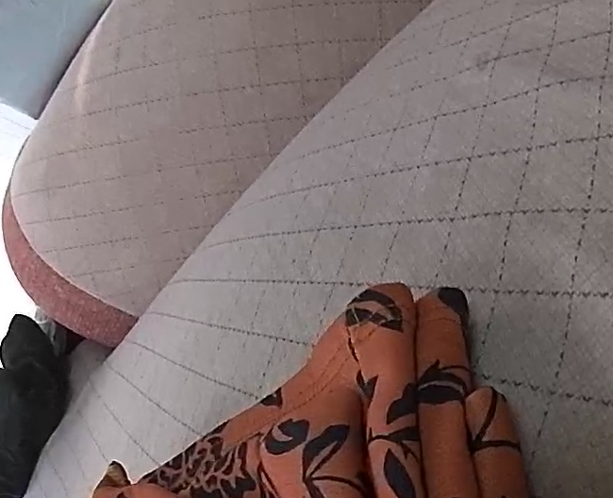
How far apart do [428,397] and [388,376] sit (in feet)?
0.050

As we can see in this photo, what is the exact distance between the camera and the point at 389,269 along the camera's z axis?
267mm

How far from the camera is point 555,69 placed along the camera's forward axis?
243mm

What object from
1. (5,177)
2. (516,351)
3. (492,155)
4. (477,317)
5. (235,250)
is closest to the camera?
(516,351)

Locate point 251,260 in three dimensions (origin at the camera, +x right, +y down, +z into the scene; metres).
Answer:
(-0.037, 0.007, 0.397)

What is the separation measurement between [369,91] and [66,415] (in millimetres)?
498

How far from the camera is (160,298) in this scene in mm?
554

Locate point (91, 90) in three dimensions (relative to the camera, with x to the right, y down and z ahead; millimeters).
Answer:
(-208, -169, 534)

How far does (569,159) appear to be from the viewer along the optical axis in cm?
21.1

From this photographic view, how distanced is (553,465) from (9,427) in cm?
64.4

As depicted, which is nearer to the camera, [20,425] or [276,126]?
[276,126]

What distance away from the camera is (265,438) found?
0.643 ft

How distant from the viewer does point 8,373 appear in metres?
0.644

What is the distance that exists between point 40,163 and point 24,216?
0.065 meters

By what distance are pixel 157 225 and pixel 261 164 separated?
12.1 centimetres

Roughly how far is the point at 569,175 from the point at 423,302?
0.252ft

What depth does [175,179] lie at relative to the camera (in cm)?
54.1

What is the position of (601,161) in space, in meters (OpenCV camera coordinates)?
(0.106, -0.039, 0.197)

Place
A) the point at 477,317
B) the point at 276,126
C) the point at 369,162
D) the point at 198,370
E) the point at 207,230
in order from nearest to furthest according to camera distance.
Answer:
the point at 477,317
the point at 369,162
the point at 198,370
the point at 276,126
the point at 207,230

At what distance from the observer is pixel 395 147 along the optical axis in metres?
0.323

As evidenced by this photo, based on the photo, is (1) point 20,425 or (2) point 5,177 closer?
(1) point 20,425

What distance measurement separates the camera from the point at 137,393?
1.535 feet

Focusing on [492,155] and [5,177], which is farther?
[5,177]
